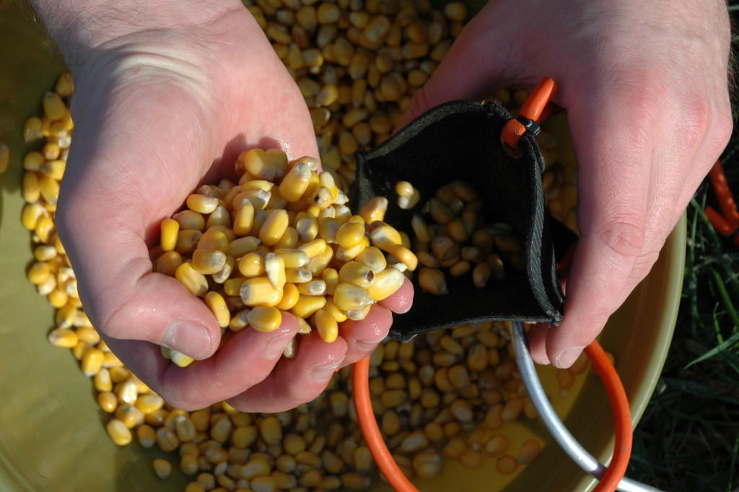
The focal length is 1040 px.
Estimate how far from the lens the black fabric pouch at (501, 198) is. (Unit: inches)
The camera is 16.8 inches from the black fabric pouch at (501, 198).
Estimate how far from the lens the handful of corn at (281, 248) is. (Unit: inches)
The camera is 14.7 inches from the handful of corn at (281, 248).
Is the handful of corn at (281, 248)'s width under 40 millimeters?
No
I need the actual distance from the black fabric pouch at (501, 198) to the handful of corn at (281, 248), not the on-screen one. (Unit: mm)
Approximately 103 millimeters.
